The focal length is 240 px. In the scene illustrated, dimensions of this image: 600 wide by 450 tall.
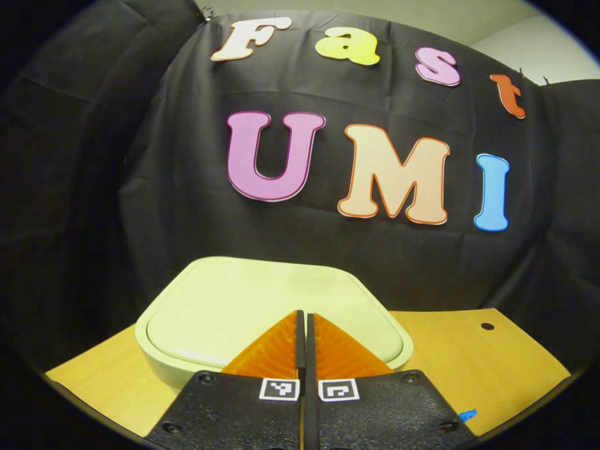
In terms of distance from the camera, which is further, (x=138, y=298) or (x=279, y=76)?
(x=138, y=298)

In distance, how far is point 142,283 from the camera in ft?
2.320

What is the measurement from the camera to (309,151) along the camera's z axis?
60.9 cm

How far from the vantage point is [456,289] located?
2.061ft

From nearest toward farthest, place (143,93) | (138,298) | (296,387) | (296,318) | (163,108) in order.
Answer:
1. (296,387)
2. (296,318)
3. (143,93)
4. (163,108)
5. (138,298)

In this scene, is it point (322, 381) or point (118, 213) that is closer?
point (322, 381)

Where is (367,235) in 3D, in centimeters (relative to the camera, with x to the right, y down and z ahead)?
(19.3, 3.5, 63.9)

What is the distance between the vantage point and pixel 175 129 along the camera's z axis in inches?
25.02

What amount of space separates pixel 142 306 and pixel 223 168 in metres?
0.704

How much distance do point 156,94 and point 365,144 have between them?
0.760m

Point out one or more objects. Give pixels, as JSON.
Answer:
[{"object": "wooden worktop", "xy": [481, 362]}]

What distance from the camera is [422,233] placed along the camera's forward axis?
2.023 ft

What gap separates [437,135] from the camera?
1.879ft

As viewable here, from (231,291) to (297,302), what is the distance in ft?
0.199

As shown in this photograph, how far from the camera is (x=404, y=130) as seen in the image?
582 millimetres

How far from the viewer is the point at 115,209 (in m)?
0.603

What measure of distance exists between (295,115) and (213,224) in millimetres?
450

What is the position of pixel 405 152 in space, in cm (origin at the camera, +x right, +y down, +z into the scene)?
(30.8, -23.8, 59.1)
